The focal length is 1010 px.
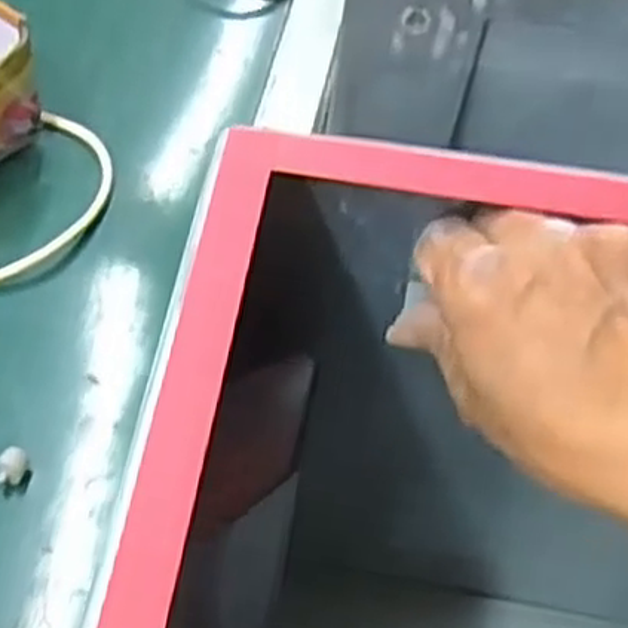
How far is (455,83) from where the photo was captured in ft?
1.356

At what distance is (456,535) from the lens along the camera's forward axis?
21.65 inches

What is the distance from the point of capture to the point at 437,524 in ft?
1.776

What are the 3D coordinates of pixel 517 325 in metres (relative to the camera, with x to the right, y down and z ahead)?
(0.052, 0.004, 0.280)

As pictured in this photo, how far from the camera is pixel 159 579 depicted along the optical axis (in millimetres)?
229

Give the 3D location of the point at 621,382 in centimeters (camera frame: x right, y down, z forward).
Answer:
(7.7, 1.8, 27.1)

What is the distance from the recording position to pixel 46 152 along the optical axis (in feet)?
2.398

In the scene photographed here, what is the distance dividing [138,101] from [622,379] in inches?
22.00

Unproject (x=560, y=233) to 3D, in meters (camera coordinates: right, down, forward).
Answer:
(0.064, -0.020, 0.288)

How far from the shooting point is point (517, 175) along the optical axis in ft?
1.094

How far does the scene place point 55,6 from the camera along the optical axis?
82.3 centimetres

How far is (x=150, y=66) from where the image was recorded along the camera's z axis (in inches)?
30.75

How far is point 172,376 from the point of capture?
26.4 cm
